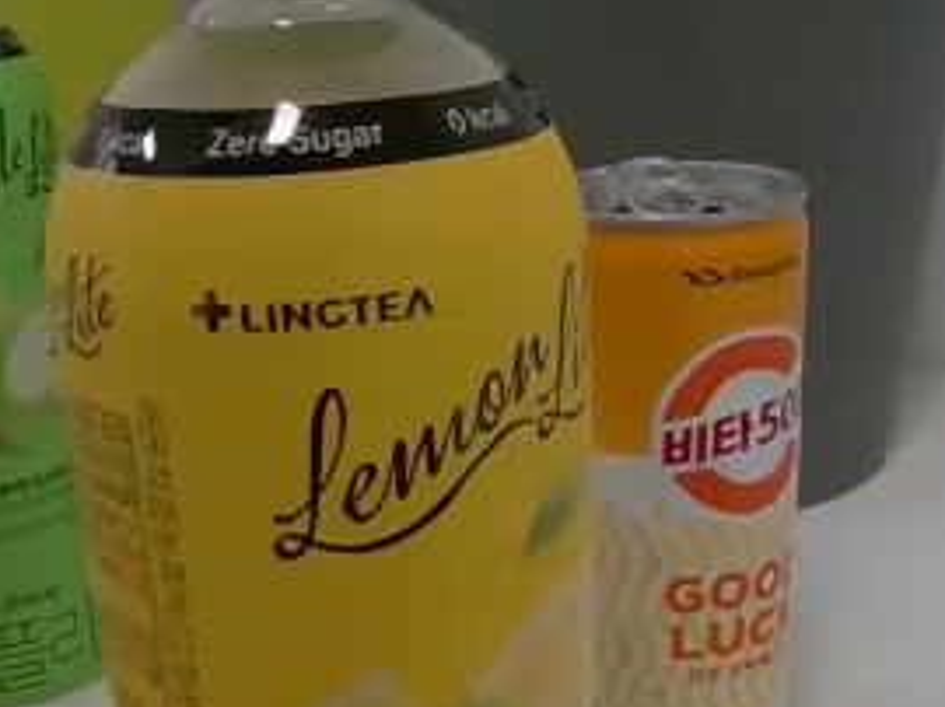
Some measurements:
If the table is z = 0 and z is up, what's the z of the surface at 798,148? 11.6 centimetres
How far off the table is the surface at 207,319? 15.1 centimetres
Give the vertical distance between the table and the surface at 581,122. 12.7 centimetres
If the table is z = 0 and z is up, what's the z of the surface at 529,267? 15.2 centimetres
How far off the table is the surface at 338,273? 15.5 centimetres
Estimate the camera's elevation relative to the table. 18.8 centimetres
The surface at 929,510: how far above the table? 0.0 centimetres
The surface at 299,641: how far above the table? 11.5 centimetres
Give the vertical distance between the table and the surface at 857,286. 7.1 centimetres
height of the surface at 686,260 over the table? 12.6 centimetres
